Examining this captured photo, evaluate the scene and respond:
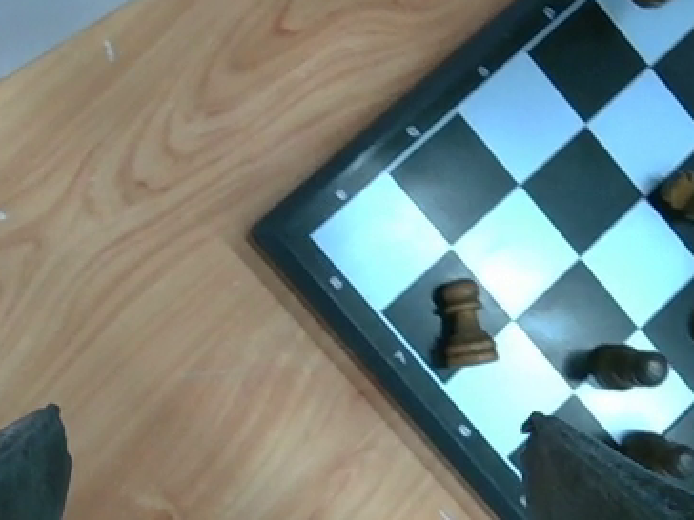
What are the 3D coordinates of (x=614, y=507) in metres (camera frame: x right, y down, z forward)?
(0.035, 0.032, 0.107)

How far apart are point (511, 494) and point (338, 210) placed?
10.8 centimetres

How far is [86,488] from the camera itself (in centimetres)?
25.5

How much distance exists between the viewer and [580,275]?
0.279 meters

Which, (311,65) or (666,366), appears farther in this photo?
(311,65)

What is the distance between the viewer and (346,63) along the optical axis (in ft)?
0.945

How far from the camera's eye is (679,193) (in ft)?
0.912

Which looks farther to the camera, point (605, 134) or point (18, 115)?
point (605, 134)

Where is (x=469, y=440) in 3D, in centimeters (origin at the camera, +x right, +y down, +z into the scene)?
(4.0, 5.9, 26.6)

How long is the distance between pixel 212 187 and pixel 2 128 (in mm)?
69

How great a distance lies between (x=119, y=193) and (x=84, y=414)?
7.2 centimetres

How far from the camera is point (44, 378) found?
0.841 feet

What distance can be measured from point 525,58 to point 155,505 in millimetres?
191

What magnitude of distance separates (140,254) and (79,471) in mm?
73

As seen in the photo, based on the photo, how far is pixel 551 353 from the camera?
0.899 feet

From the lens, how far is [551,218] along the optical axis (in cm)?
27.9

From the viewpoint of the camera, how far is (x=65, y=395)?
0.844 ft

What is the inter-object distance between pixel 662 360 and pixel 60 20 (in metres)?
0.210

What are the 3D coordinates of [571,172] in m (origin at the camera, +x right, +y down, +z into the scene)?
(0.074, -0.029, 0.282)

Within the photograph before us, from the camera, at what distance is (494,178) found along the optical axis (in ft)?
0.908

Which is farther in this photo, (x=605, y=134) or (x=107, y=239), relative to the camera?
(x=605, y=134)
